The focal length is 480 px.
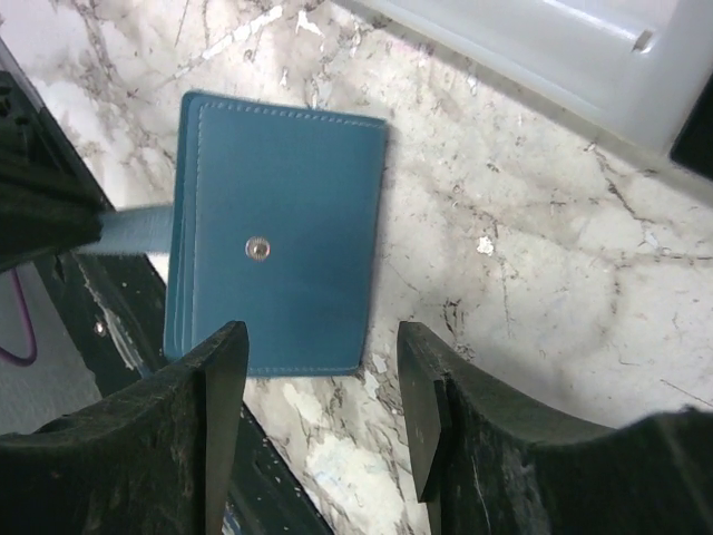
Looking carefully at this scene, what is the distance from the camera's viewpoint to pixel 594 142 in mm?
149

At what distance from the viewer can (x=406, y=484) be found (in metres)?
0.199

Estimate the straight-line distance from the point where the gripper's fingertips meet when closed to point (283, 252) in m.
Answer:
0.044

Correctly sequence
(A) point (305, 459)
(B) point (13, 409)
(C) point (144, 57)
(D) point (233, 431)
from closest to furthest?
(D) point (233, 431)
(A) point (305, 459)
(C) point (144, 57)
(B) point (13, 409)

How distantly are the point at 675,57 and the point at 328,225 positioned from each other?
11.9 centimetres

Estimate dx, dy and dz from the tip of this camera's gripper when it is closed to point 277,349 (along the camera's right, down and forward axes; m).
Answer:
(-0.020, 0.013, 0.039)

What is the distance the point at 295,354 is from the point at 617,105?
0.446ft

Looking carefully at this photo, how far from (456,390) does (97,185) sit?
1.126 feet

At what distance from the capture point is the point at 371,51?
196mm

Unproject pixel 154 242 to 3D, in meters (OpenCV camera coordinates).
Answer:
(-0.075, -0.009, 0.178)

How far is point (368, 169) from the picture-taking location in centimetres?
18.7

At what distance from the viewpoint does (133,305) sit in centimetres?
32.7

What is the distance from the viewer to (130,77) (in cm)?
31.0

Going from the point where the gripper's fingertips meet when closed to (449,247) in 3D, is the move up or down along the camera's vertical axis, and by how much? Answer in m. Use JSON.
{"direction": "up", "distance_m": 0.027}

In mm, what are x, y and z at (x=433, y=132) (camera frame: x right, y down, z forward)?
(29, -51, 181)

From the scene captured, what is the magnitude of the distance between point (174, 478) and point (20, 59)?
490 millimetres

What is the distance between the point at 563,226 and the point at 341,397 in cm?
11.9

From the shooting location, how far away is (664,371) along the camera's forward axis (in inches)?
5.55

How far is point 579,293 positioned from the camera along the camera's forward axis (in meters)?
0.154

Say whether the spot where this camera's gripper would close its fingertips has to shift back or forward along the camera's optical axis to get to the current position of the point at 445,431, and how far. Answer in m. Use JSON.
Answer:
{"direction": "back", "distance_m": 0.060}

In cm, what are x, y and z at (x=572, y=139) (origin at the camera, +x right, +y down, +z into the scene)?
(6.8, -4.0, 15.2)

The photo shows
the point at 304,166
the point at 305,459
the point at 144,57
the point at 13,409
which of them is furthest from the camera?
the point at 13,409

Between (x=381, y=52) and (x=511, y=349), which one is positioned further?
(x=381, y=52)

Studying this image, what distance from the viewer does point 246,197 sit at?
0.173 meters

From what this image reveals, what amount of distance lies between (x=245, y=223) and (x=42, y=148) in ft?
1.034

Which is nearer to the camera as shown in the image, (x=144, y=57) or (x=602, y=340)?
(x=602, y=340)
